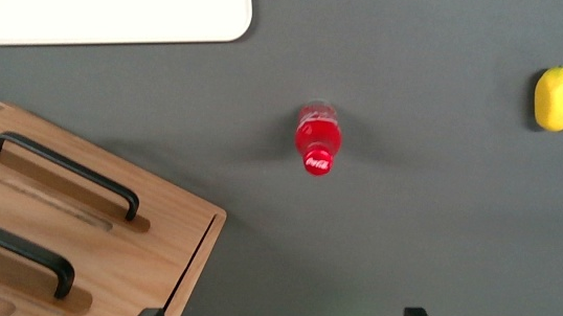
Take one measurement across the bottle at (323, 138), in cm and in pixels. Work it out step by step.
Physical span: about 4.9 cm
Edges: (295, 138), (340, 138)
Apparent span = 340 - 295 = 45 px
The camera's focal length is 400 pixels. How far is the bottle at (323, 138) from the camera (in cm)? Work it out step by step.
Distance = focal length * physical span / apparent span = 400 * 4.9 / 45 = 43.6 cm
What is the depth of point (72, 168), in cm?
43.6
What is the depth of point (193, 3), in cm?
49.6
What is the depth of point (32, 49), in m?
0.521
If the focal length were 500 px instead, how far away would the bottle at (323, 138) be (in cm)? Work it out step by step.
Distance = focal length * physical span / apparent span = 500 * 4.9 / 45 = 54.4 cm
